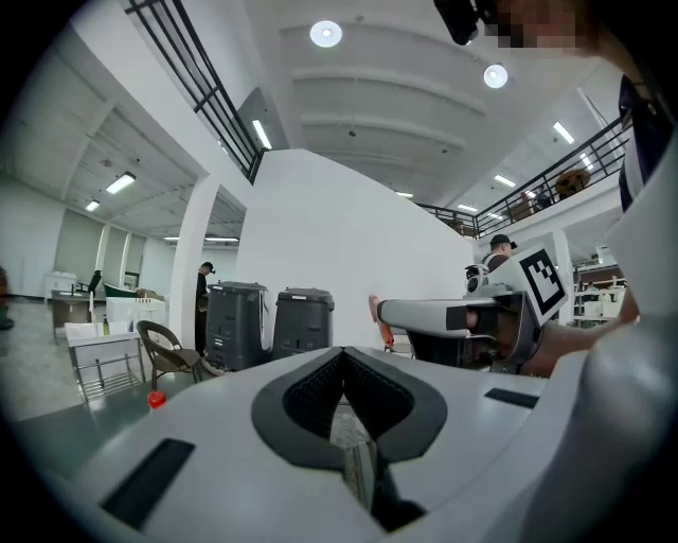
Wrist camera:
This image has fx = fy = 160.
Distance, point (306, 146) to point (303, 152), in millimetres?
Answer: approximately 2875 mm
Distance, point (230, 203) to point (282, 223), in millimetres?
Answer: approximately 936 mm
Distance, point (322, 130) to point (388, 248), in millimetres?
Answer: approximately 4433 mm
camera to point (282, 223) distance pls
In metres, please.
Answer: approximately 2.301 m
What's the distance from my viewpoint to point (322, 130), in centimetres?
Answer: approximately 392.5 cm
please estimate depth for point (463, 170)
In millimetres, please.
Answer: approximately 4015 mm
